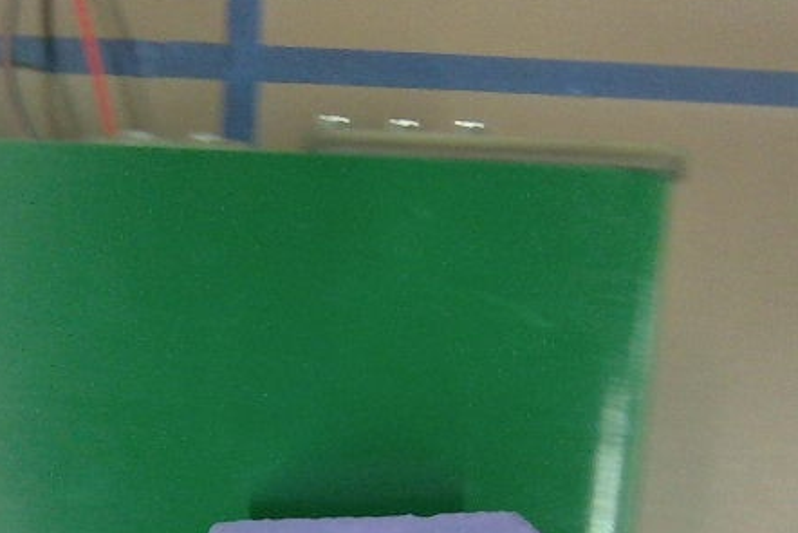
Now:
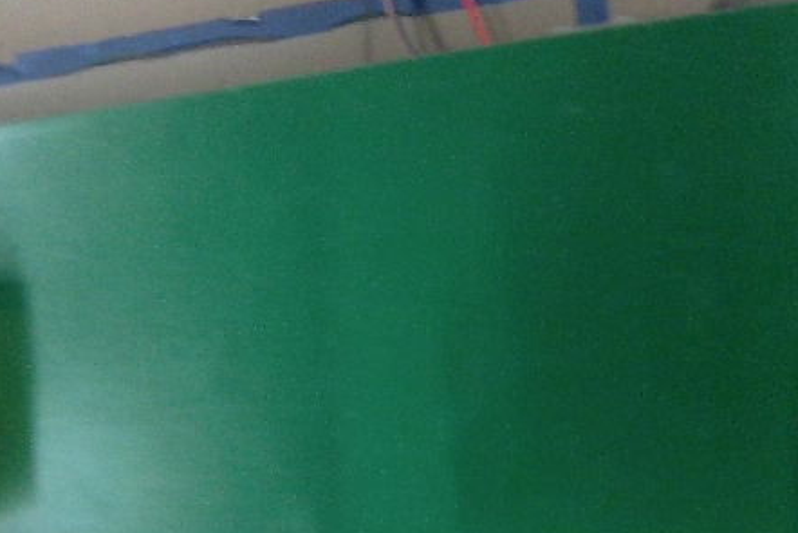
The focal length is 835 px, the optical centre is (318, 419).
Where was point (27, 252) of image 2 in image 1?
out of view
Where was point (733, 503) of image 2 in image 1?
out of view
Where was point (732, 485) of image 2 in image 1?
out of view
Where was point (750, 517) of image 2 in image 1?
out of view
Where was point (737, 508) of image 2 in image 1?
out of view
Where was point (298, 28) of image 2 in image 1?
out of view
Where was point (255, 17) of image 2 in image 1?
out of view
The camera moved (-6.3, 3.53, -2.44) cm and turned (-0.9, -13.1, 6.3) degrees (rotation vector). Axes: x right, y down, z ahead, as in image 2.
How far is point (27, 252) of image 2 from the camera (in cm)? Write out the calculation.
Same point in image 1: out of view, so can't triangulate
Depth: about 22.8 cm
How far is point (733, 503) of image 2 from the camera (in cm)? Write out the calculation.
Same point in image 1: out of view, so can't triangulate
Depth: about 20.1 cm
